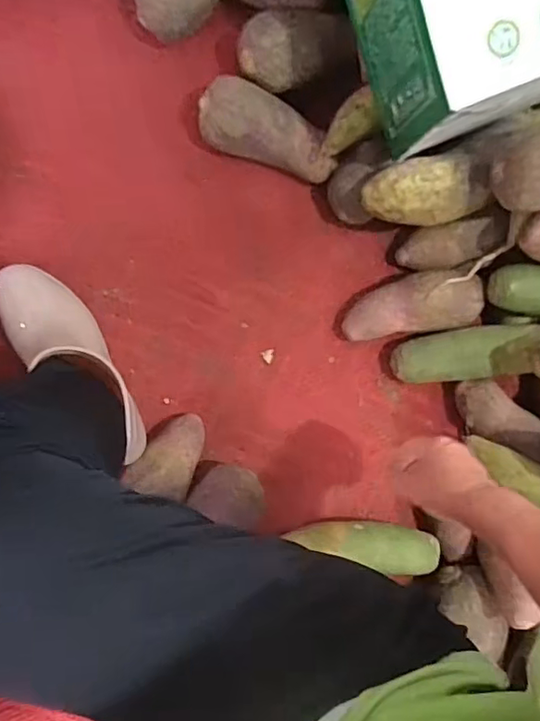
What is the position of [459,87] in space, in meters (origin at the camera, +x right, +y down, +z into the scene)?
(0.149, -0.215, 0.517)

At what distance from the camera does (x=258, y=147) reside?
67.0cm

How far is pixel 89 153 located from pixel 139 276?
0.503ft

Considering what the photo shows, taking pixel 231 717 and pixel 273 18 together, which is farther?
pixel 273 18

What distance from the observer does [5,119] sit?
66.1cm

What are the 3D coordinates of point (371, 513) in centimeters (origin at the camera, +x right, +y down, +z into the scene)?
(12.8, 19.9, 70.6)

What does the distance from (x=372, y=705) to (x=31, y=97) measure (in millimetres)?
705

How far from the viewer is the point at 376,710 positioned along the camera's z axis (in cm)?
28.1

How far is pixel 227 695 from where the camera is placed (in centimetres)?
31.5

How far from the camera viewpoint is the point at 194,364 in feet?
2.24

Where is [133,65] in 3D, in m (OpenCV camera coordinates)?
(-0.164, -0.336, 0.703)

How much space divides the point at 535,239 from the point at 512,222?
0.144 feet

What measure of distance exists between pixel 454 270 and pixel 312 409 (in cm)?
23.2

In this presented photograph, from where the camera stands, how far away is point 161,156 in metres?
0.70

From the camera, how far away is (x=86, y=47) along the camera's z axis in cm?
69.4

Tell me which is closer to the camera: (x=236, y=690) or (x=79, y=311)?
(x=236, y=690)

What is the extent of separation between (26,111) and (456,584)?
751 mm

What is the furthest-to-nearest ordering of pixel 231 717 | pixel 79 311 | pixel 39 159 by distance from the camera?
1. pixel 39 159
2. pixel 79 311
3. pixel 231 717

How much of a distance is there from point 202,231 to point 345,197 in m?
0.17

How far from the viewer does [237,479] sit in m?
0.61

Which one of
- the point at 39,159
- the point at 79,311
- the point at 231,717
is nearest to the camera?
the point at 231,717

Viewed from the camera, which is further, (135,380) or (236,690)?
(135,380)

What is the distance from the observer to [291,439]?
70.5 cm
